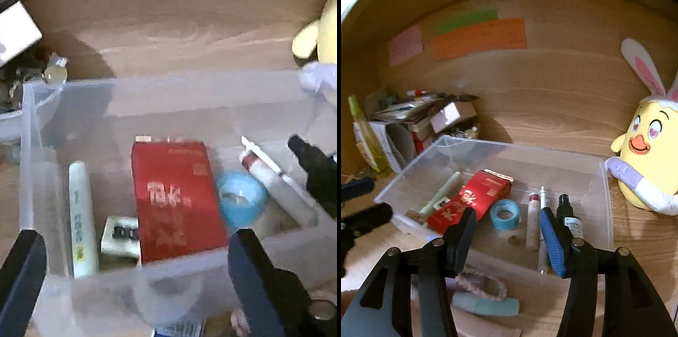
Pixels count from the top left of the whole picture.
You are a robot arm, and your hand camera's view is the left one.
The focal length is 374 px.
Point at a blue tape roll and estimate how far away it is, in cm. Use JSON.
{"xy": [238, 199], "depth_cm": 25.3}
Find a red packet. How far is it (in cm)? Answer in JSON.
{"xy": [174, 199], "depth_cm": 24.2}
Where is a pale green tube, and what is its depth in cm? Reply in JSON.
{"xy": [81, 218], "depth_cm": 23.7}
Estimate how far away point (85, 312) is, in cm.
15.5
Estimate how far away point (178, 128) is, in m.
0.302
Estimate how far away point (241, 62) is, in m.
0.423
